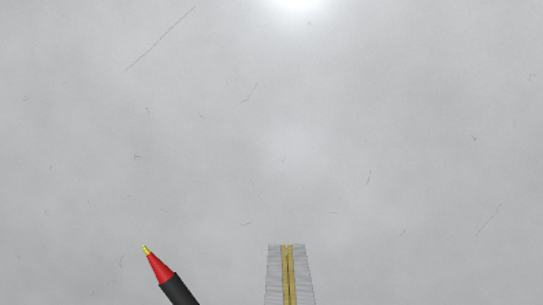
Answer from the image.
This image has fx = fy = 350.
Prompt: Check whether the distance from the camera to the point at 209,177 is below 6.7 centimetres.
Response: no

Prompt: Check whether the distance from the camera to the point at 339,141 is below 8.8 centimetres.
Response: no

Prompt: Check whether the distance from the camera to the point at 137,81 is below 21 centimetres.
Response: yes

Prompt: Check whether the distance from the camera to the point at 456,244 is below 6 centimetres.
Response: no

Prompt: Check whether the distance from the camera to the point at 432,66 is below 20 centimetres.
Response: yes

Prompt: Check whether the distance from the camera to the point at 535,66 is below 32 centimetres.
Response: yes

